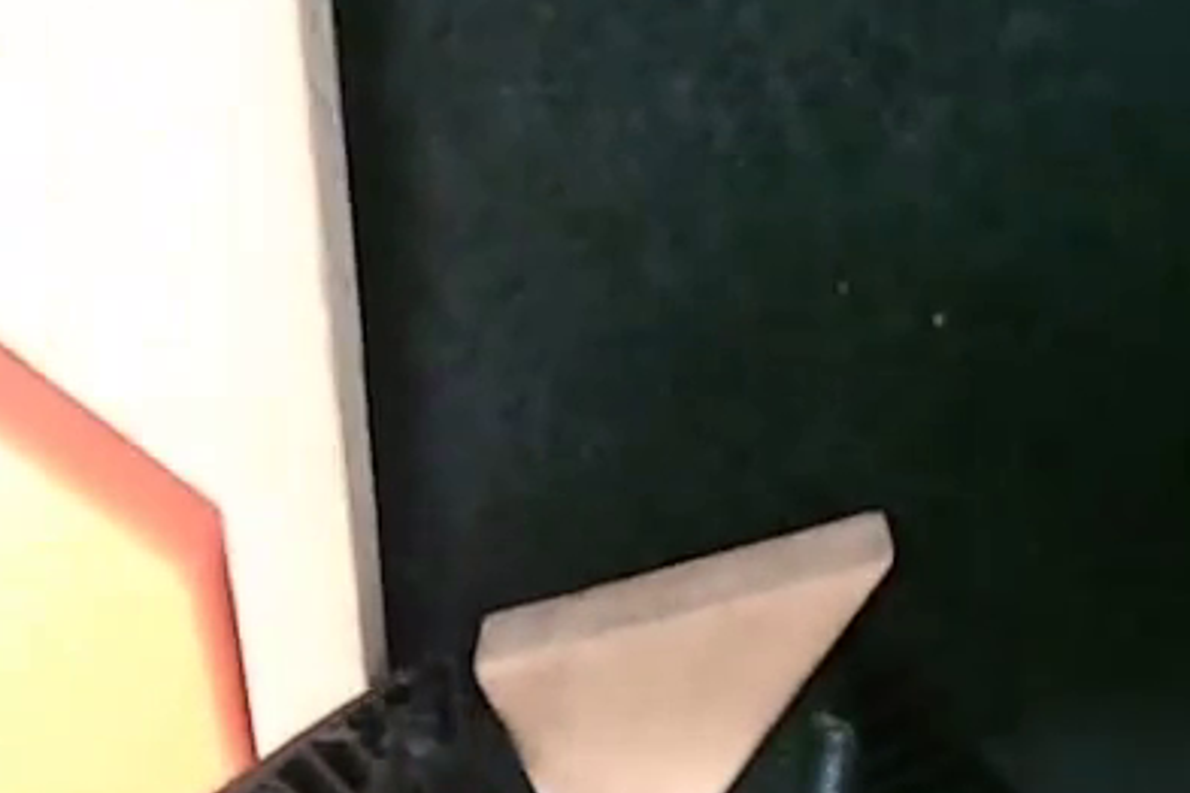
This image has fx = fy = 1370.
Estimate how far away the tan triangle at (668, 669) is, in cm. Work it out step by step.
Real size ≈ 2.1 cm
Opposite edges: (566, 594), (764, 739)
Size in pixels = √((764 − 566)² + (739 − 594)²) = 245 px
Depth = focal length × real size ÷ size in pixels = 1370 × 2.1 ÷ 245 = 11.7 cm
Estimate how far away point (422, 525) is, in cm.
11.7
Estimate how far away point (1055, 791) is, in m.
0.130
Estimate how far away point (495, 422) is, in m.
0.112
